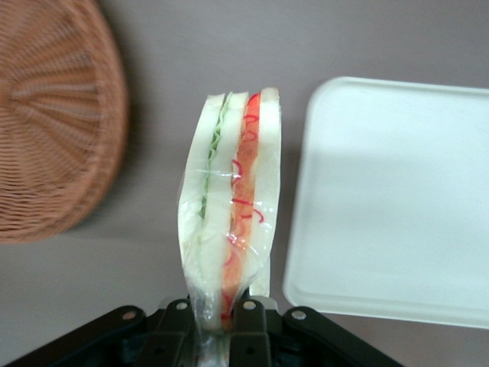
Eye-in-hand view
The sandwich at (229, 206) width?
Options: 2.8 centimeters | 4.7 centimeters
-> 4.7 centimeters
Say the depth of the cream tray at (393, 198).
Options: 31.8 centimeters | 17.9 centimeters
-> 31.8 centimeters
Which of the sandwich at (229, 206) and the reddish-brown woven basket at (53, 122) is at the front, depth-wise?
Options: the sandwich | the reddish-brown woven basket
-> the sandwich
